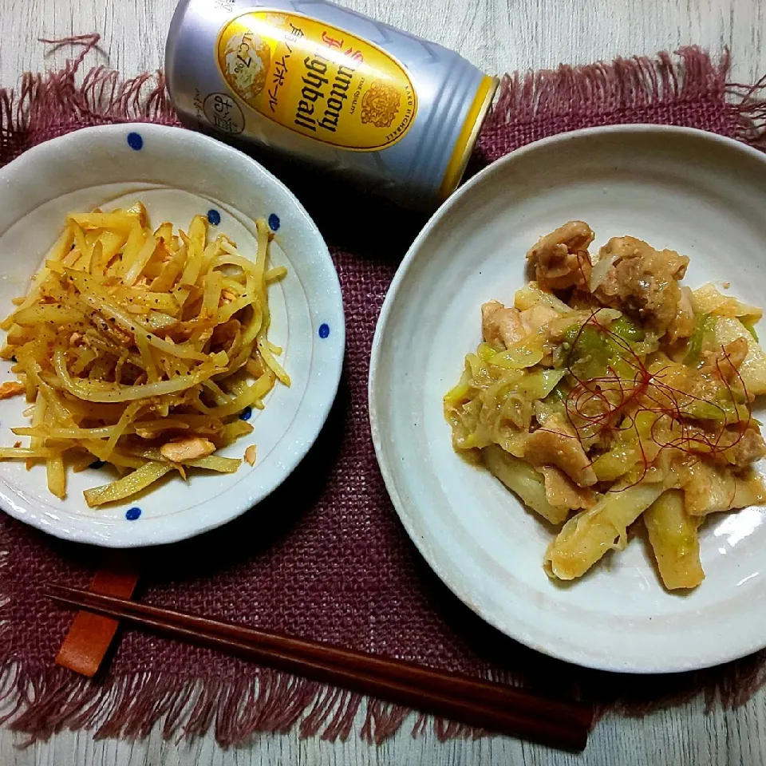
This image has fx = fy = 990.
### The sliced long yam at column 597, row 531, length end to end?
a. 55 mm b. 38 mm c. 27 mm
a

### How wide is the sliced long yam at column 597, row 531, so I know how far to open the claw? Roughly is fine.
19 mm

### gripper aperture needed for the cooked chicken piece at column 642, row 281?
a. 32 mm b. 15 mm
a

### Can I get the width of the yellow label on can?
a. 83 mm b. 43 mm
b

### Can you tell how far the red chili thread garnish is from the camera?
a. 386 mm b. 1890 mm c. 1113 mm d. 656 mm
a

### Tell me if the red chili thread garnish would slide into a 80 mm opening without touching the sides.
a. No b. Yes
b

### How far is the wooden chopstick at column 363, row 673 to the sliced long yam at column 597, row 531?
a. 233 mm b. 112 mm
b

